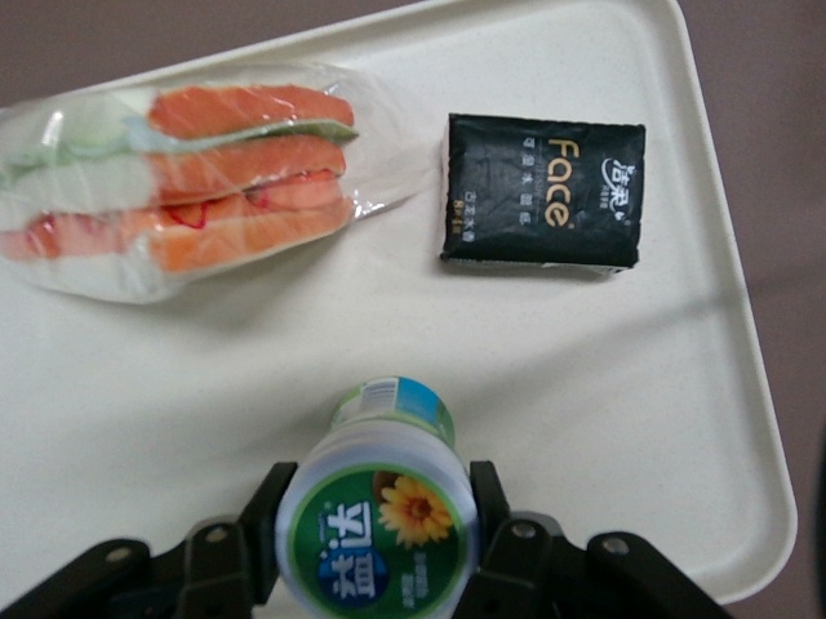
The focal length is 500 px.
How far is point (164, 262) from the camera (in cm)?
10.6
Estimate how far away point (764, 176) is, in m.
0.210
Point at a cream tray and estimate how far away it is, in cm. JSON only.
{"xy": [620, 412], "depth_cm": 21.0}
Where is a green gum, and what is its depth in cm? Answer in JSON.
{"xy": [378, 521], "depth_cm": 12.5}
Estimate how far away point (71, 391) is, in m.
0.210
